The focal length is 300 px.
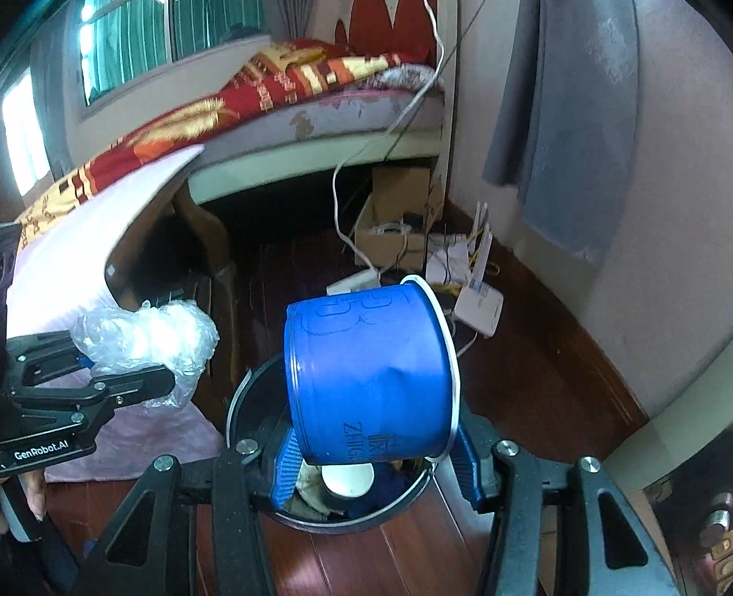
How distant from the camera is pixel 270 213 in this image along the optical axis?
3.315 feet

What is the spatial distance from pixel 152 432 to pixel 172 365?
0.35m

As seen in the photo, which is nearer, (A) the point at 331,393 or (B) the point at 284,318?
(A) the point at 331,393

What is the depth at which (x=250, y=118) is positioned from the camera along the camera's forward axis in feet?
1.97

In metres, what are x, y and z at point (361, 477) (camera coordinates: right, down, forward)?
(-0.007, 0.226, 0.322)

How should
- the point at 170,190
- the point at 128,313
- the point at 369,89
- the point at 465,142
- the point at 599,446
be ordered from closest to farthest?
the point at 128,313 < the point at 170,190 < the point at 599,446 < the point at 369,89 < the point at 465,142

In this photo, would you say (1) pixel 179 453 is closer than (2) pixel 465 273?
Yes

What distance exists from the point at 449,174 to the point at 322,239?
0.50 meters

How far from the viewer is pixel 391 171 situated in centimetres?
91.2

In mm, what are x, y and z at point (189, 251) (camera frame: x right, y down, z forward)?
(-497, -135, 712)

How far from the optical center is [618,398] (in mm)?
450

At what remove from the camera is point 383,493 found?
0.34 meters

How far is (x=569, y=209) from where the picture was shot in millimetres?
350

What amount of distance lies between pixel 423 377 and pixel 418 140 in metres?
0.91

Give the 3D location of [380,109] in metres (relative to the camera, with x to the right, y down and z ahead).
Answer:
(0.036, -0.529, 0.705)

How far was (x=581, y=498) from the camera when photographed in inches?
1.80

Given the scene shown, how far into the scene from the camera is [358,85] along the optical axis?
0.66 meters

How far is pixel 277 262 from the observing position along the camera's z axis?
90.6cm

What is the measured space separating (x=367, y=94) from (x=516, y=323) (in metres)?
0.73

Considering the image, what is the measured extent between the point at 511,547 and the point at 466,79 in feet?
3.22

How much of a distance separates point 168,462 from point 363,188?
1059mm

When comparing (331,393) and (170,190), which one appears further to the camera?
(170,190)

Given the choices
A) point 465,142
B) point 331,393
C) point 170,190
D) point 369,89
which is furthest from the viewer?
point 465,142
